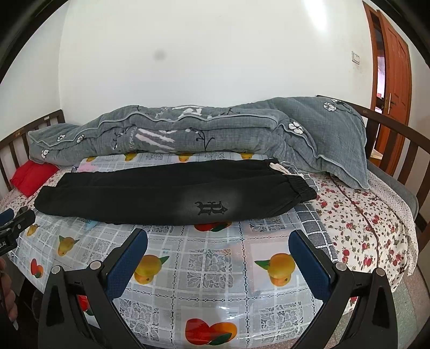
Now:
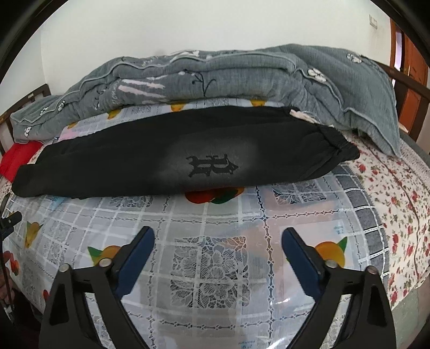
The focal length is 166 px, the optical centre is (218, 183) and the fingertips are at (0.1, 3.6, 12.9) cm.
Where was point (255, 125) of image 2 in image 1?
[241, 179]
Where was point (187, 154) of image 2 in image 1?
[195, 200]
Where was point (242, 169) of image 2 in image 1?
[230, 211]
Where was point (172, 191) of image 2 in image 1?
[185, 223]
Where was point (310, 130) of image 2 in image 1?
[281, 181]
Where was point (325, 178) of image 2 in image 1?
[288, 214]
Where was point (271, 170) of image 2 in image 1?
[248, 211]
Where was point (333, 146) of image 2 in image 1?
[296, 192]
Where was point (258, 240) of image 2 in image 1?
[237, 251]
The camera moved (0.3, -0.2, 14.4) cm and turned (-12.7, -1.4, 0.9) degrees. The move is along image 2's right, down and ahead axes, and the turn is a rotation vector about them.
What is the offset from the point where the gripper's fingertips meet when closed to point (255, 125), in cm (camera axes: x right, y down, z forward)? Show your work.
In image 1: (241, 179)
Lens distortion: too large to triangulate
Depth ≈ 28.7 cm
Right of the camera ≈ 6.9 cm
Down from the camera ≈ -10.7 cm
Offset = (right, down, depth) - fingertips = (6.9, -10.7, 28.7) - (0.1, 3.6, 12.9) = (6.8, -14.3, 15.8) cm
Would closing now pinch that exact spot? no
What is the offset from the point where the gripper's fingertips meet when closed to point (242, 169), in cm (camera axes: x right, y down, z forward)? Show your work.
In image 1: (230, 211)
Lens distortion: small
Without the rotation = (230, 211) rotated by (12.7, 1.4, -0.9) degrees = (234, 174)
Parallax in x = 234 - 242 = -8 px, too small to triangulate
Depth ≈ 22.0 cm
Right of the camera = (x - centre x) * depth / focal length = (242 - 218) * 22.0 / 166 = 3.2 cm
Down from the camera = (y - centre y) * depth / focal length = (169 - 183) * 22.0 / 166 = -1.9 cm
Offset = (right, down, depth) - fingertips = (3.2, -1.9, 22.0) - (0.1, 3.6, 12.9) = (3.1, -5.5, 9.1) cm
Would closing now pinch that exact spot? no
